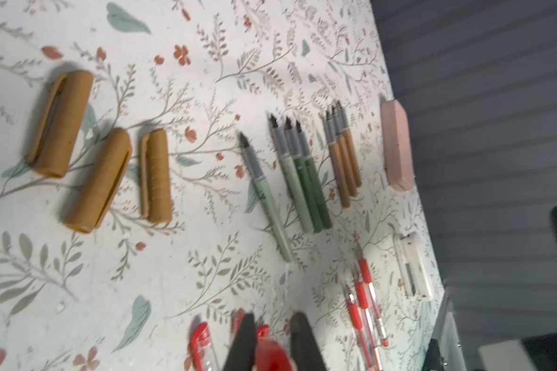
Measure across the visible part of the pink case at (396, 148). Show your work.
Physical size ≈ 16.6 cm
Edges: (390, 100), (402, 190)
Size in pixels = sqrt((402 - 390)^2 + (190 - 100)^2) = 91 px
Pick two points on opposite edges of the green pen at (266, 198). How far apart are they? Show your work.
Physical size ≈ 12.1 cm
Edges: (241, 132), (290, 261)
Size in pixels = sqrt((290 - 241)^2 + (261 - 132)^2) = 138 px
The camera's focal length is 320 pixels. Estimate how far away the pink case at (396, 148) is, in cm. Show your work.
Depth = focal length * physical size / size in pixels = 320 * 16.6 / 91 = 58.4 cm
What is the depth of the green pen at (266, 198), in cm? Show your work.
Depth = focal length * physical size / size in pixels = 320 * 12.1 / 138 = 28.1 cm
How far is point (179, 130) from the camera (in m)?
0.231
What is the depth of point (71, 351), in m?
0.153
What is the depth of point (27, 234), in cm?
14.9
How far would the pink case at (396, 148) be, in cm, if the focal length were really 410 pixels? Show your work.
Depth = focal length * physical size / size in pixels = 410 * 16.6 / 91 = 74.8 cm
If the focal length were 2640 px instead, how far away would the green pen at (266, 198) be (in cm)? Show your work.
Depth = focal length * physical size / size in pixels = 2640 * 12.1 / 138 = 231.5 cm
